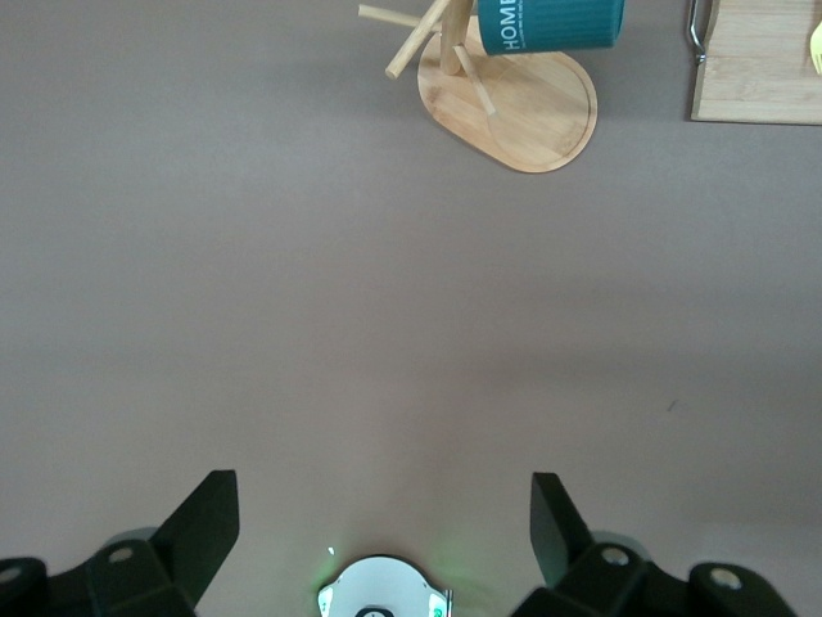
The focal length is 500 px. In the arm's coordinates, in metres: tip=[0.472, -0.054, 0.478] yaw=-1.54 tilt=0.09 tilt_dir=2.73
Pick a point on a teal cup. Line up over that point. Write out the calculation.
Teal cup: at (515, 26)
Where the gripper would land: (422, 297)
Gap right in the image ≈ 0.078 m
Gap up in the image ≈ 0.230 m
Image right, in the arm's axes = (cos(yaw), sin(yaw)) = (cos(-1.54), sin(-1.54)) = (0.031, -1.000)
Image up, in the arm's axes = (-sin(yaw), cos(yaw)) = (1.000, 0.031)
Move = gap right · image right + gap up · image up = 0.078 · (0.031, -1.000) + 0.230 · (1.000, 0.031) = (0.232, -0.071) m
New position = tip + move = (0.472, -0.054) + (0.232, -0.071) = (0.704, -0.125) m
Distance to move = √(0.232² + (-0.071)²) = 0.243 m
Lined up before the move (within 0.02 m)? 0.243 ≥ 0.02, so no
